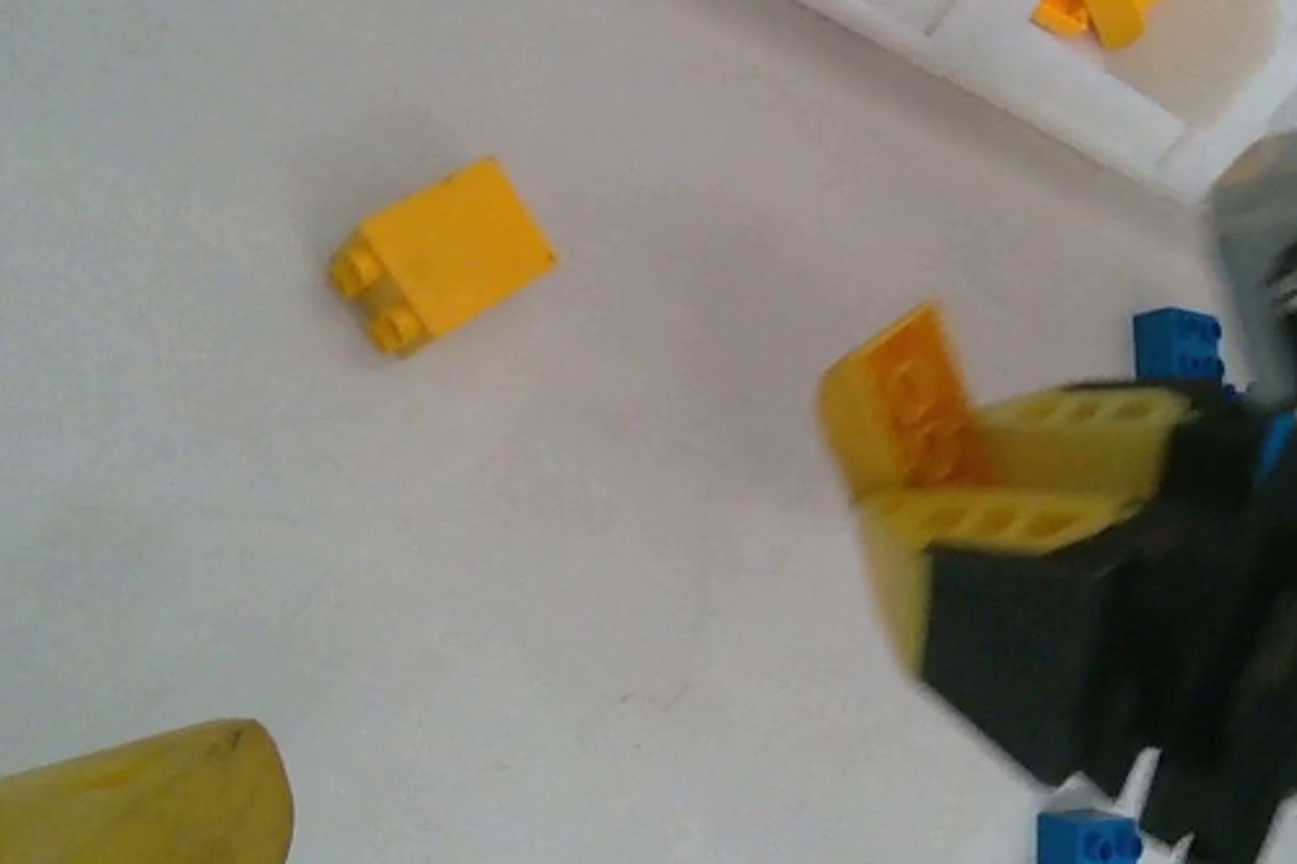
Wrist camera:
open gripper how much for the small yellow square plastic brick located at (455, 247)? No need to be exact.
31 mm

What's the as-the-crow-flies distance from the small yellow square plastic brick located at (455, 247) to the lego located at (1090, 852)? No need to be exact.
285 mm

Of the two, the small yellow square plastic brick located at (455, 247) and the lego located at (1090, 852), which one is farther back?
the lego

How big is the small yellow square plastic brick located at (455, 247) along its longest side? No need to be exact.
47 mm

